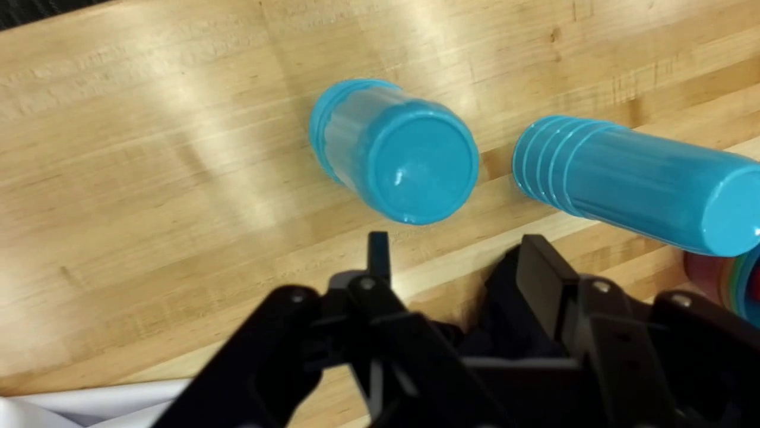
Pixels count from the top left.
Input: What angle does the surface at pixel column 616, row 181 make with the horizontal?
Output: Approximately 86°
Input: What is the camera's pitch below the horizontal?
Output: Approximately 69°
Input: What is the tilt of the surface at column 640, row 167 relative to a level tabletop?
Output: Approximately 85°
